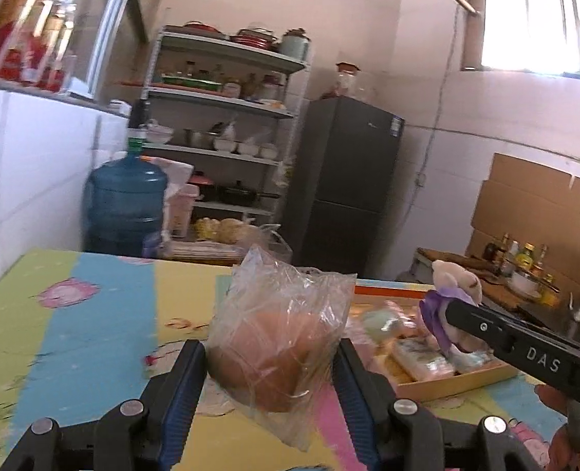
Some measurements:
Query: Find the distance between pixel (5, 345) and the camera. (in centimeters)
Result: 20.2 cm
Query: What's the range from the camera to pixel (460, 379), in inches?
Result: 11.7 in
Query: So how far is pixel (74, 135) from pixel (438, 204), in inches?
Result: 80.2 in
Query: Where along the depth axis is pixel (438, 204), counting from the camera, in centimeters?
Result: 196.9 cm
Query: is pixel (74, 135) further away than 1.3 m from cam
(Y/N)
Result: N
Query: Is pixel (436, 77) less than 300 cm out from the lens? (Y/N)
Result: Y
